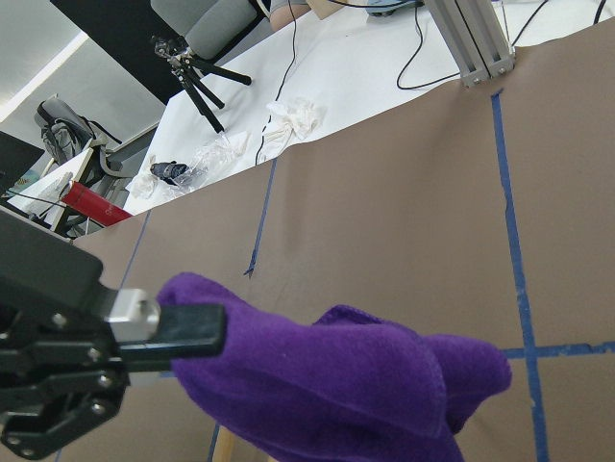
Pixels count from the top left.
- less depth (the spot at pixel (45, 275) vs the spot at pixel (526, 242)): the spot at pixel (45, 275)
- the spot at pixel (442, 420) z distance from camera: 0.188 metres
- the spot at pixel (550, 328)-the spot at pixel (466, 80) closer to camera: the spot at pixel (550, 328)
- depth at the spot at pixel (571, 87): 0.523 metres
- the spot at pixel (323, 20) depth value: 1.223 metres
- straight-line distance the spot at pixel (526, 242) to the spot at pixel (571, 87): 0.207 metres
